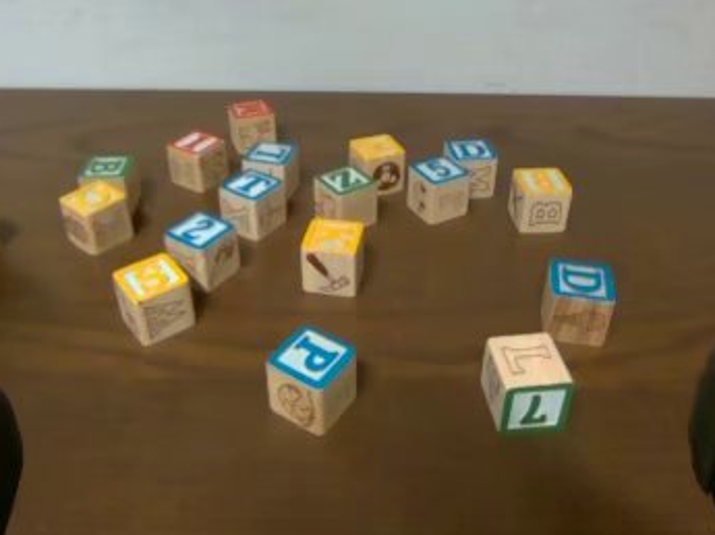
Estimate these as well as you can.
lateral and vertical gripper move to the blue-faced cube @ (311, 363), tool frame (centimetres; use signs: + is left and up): 2, -11
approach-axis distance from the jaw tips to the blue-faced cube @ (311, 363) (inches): 6
